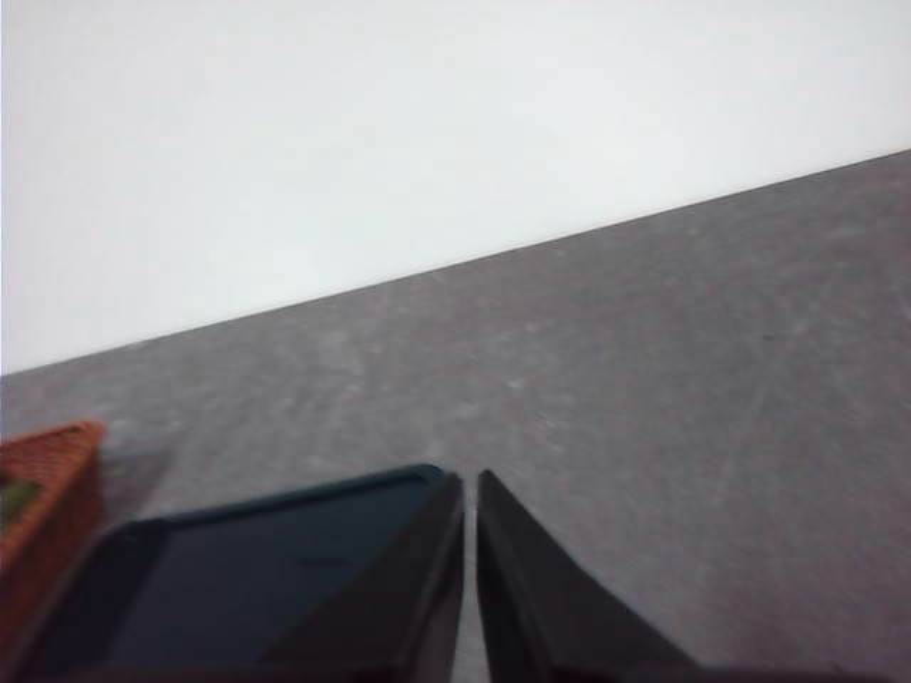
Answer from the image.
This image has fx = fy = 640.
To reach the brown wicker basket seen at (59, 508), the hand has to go left.
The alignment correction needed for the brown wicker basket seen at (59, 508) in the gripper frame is 28.5 cm to the left and 20.1 cm down.
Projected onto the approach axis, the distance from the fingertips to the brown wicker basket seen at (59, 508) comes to 27.3 cm.
